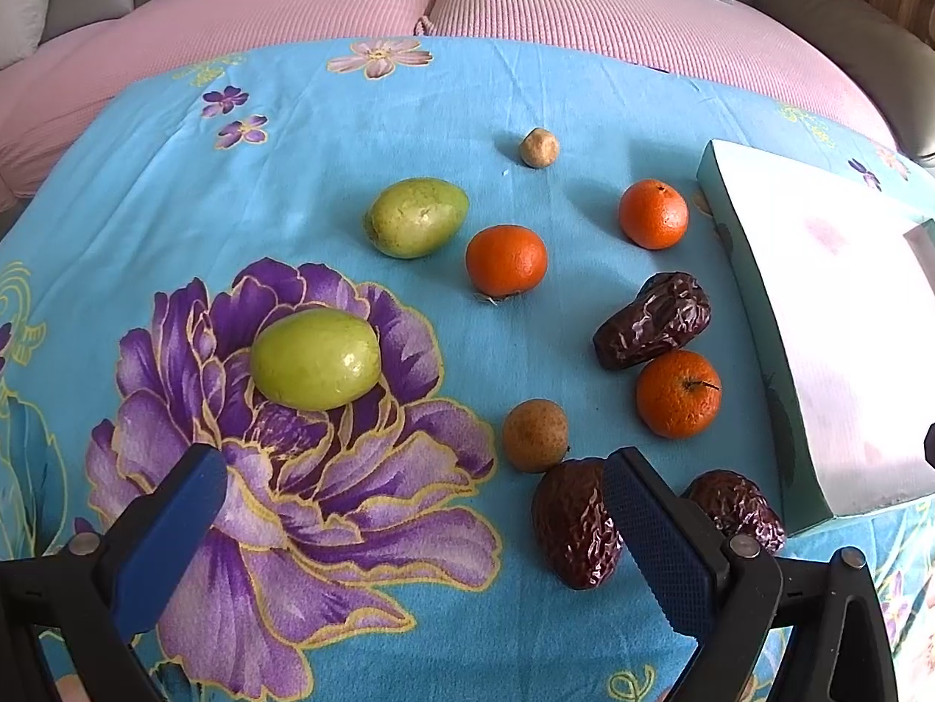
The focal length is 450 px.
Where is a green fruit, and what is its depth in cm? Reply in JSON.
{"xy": [314, 359], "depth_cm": 15.8}
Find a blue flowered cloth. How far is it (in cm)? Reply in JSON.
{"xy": [367, 599], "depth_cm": 13.2}
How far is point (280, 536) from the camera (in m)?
0.147
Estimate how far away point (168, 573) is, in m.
0.071
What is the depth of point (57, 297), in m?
0.209
